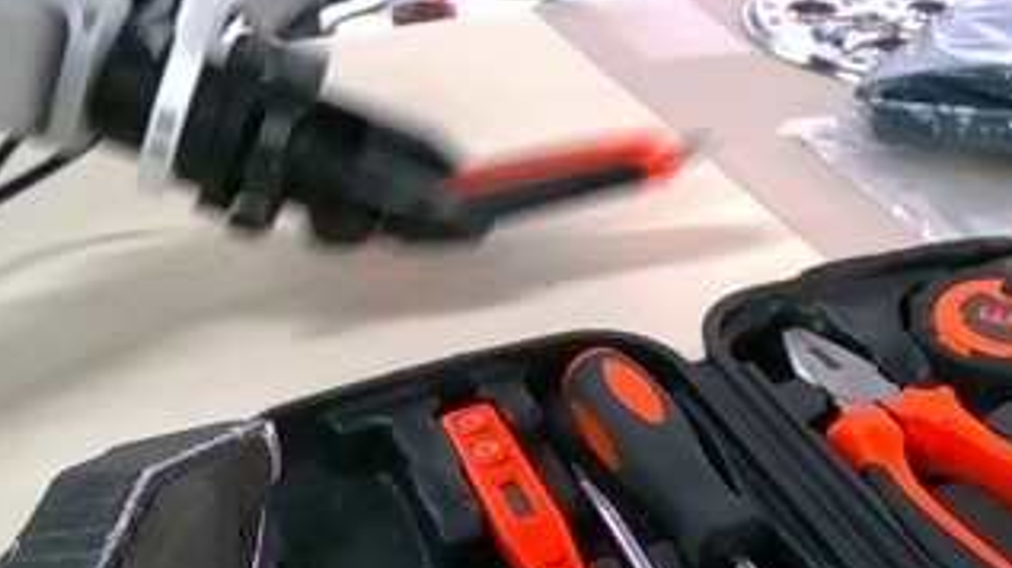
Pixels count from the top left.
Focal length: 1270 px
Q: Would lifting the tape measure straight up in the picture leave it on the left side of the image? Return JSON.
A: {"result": "no"}
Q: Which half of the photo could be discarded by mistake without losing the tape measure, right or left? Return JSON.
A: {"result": "left"}
